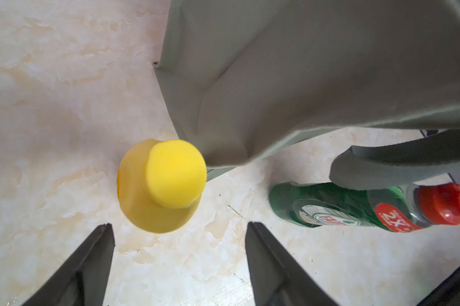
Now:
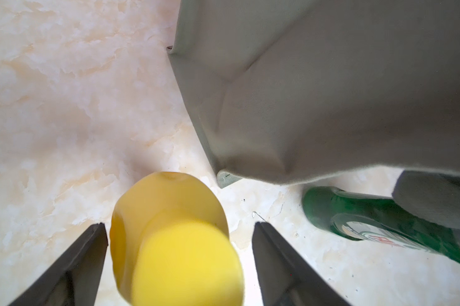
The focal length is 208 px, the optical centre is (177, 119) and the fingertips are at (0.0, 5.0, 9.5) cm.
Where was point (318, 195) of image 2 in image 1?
[280, 188]
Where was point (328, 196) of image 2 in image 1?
[288, 187]
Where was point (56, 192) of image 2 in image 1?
[48, 188]
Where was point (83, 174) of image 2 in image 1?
[74, 172]
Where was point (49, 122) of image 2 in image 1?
[44, 125]
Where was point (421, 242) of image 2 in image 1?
[352, 213]
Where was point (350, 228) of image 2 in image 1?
[305, 213]
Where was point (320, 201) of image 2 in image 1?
[282, 193]
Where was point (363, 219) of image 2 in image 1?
[312, 201]
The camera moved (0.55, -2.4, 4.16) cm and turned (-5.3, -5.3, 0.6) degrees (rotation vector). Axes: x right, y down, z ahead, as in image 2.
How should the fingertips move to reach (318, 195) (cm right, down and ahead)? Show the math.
Match in image 1: (280, 188)
Lens distortion: small
Without the rotation = (280, 188) rotated by (5.3, 5.3, -0.6) degrees = (303, 169)
Shift in y = 169 - 195 = -26 px
Pixels from centre = 169 - 119 = 50 px
Depth = (focal length * move down - pixels from centre * move ahead) / shift = (208 * (-2.4) - 50 * 4.16) / (-26) = (-499.2 - 208) / (-26) = -707.2 / (-26) = 27.2 cm
Right of the camera ~ 18.3 cm
Down from the camera ~ 9.3 cm
Offset = (right, down, depth) - fingertips = (18.3, 9.3, 27.2) - (0.0, 5.0, 9.5) = (18.3, 4.3, 17.7) cm
Would closing now pinch that exact spot? no
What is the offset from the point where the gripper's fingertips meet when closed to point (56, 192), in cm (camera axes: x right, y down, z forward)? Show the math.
Match in image 1: (48, 188)
Lens distortion: small
Without the rotation = (48, 188) rotated by (5.3, 5.3, -0.6) degrees = (77, 166)
Shift in y = 166 - 192 = -26 px
Pixels from centre = 166 - 119 = 47 px
Depth = (focal length * move down - pixels from centre * move ahead) / shift = (208 * (-2.4) - 47 * 4.16) / (-26) = (-499.2 - 195.52) / (-26) = -694.72 / (-26) = 26.7 cm
Right of the camera ~ -15.6 cm
Down from the camera ~ 8.8 cm
Offset = (right, down, depth) - fingertips = (-15.6, 8.8, 26.7) - (0.0, 5.0, 9.5) = (-15.6, 3.8, 17.2) cm
Would closing now pinch that exact spot? no
